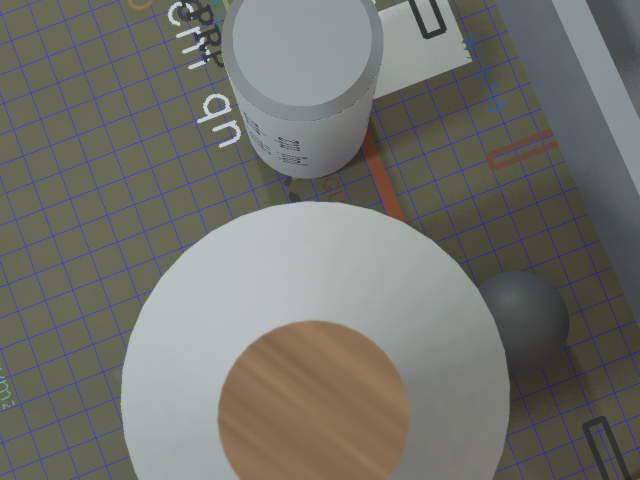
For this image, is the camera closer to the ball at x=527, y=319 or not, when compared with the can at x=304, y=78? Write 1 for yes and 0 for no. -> 0
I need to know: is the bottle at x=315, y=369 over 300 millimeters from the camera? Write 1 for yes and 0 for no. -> 0
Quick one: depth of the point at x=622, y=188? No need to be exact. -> The distance from the camera to the point at x=622, y=188 is 433 millimeters.
